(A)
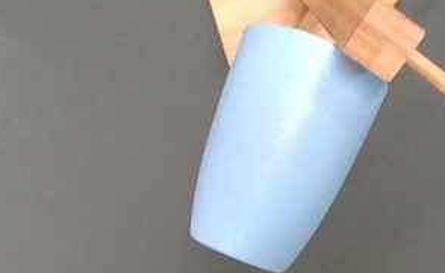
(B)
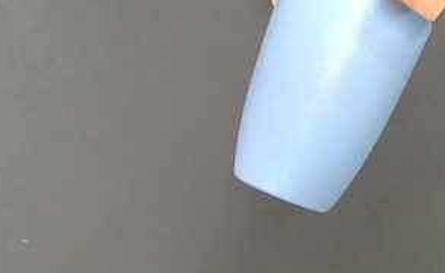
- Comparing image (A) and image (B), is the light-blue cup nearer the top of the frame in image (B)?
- yes
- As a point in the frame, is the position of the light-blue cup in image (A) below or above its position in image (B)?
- below
